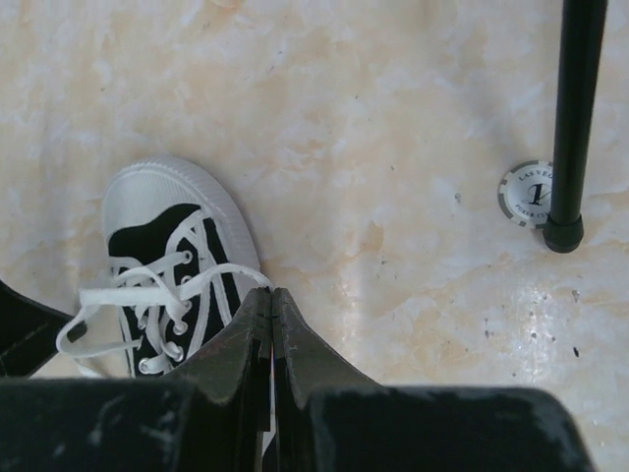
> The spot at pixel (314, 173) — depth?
291 millimetres
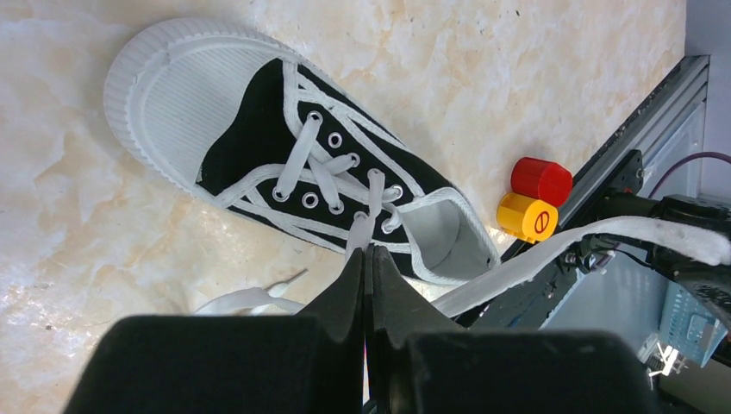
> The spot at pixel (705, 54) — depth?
565 millimetres
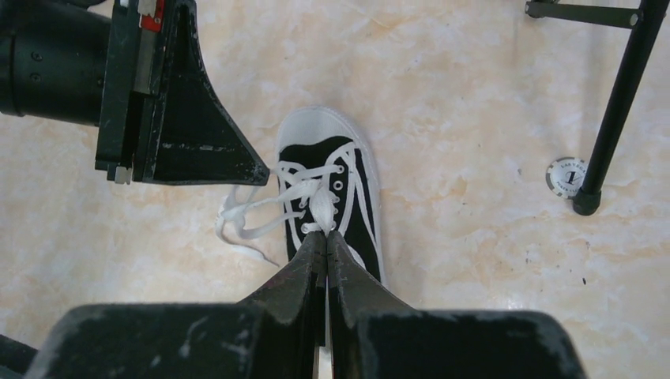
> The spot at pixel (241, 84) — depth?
415 millimetres
